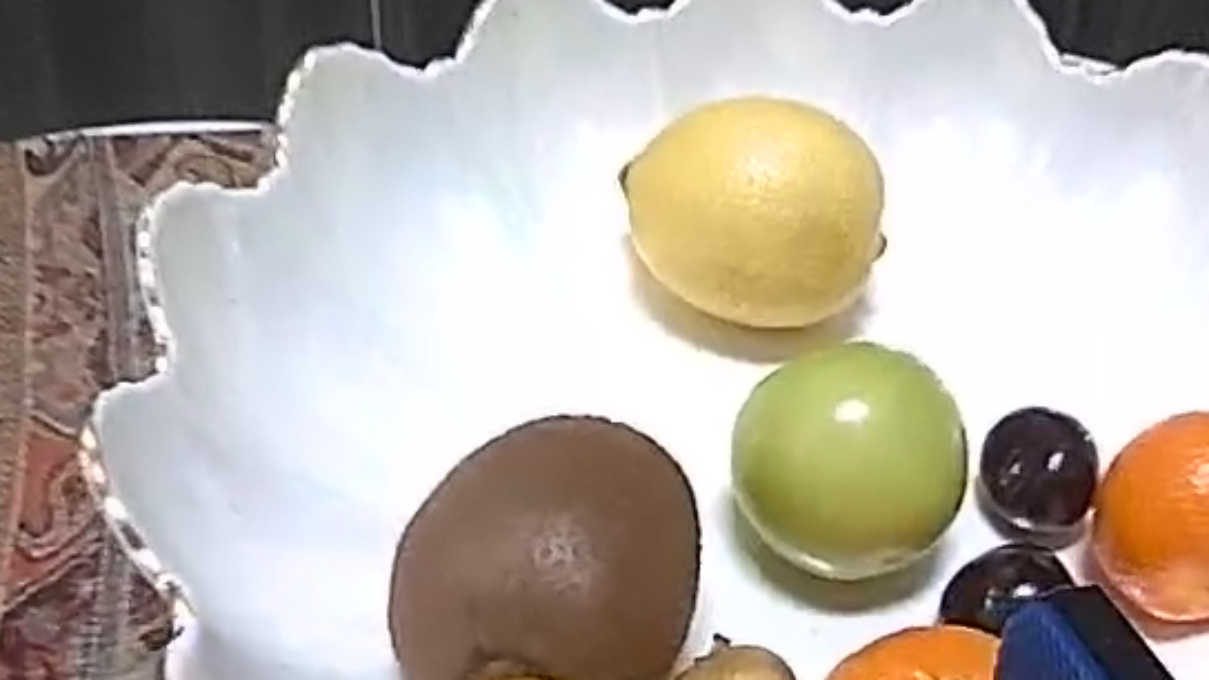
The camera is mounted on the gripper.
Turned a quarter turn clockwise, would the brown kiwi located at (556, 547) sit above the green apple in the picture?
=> Yes.
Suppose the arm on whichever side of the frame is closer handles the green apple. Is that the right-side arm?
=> Yes.
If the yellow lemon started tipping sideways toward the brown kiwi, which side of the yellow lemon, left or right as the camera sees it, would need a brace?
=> Left.
